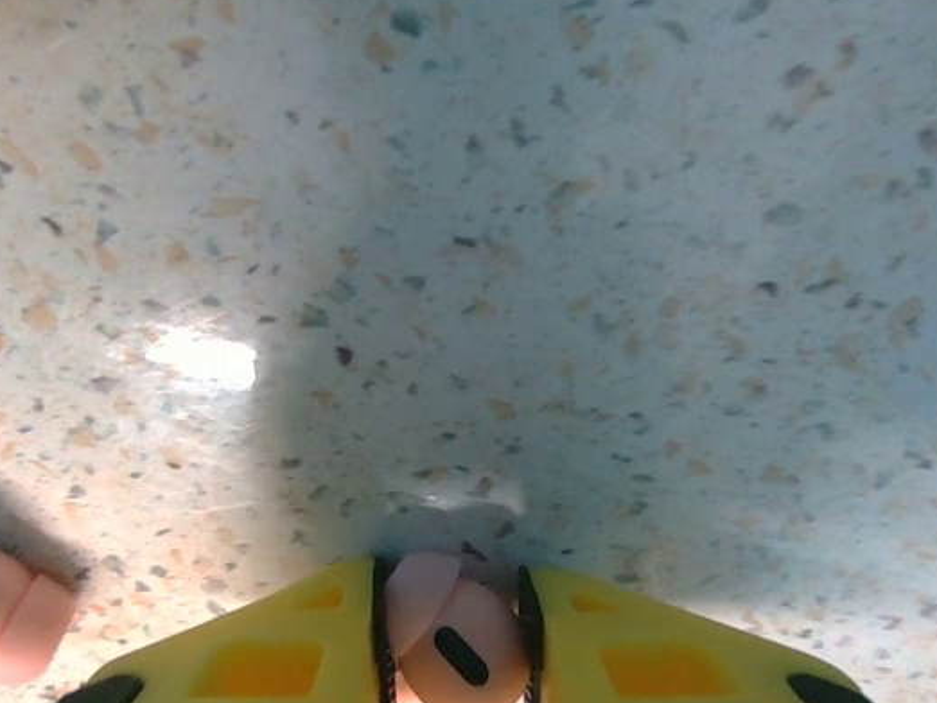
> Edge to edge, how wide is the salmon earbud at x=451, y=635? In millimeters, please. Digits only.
14
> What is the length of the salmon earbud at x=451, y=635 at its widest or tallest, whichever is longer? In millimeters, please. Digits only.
20
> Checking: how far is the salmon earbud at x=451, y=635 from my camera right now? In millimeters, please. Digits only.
79
